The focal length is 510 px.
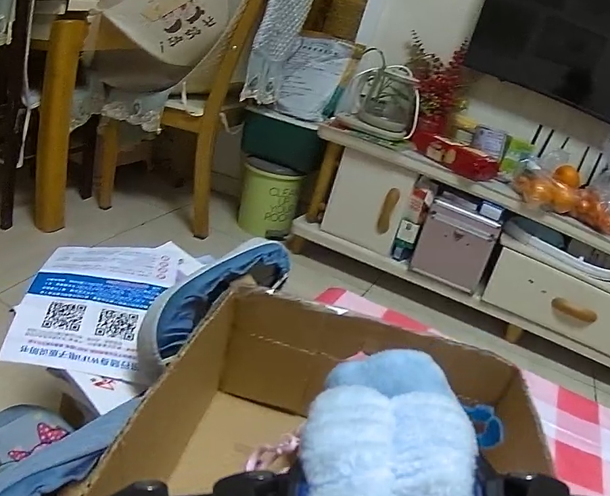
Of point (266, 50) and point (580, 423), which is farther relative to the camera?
point (266, 50)

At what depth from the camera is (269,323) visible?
328 millimetres

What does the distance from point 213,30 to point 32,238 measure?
743mm

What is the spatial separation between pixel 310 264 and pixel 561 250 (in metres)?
0.713

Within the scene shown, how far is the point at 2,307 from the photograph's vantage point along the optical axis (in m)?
1.014

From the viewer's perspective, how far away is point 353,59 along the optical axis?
5.007 ft

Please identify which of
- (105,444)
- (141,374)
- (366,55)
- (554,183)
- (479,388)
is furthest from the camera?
(366,55)

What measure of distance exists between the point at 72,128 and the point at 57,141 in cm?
14.3

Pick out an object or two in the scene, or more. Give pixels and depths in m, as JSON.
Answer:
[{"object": "cardboard box", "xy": [195, 360], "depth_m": 0.271}]

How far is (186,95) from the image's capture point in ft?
4.598

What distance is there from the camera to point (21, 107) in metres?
1.184

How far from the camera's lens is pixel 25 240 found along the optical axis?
1.280 metres

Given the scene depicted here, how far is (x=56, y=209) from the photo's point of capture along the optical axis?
1332 mm

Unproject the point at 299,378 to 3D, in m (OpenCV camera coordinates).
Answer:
(-0.004, 0.088, 0.336)

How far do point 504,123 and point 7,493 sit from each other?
4.968 ft

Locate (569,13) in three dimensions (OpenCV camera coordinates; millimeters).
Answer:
(712, -710, 1199)

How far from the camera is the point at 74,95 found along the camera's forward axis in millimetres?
1307

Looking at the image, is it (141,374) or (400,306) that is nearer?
(141,374)
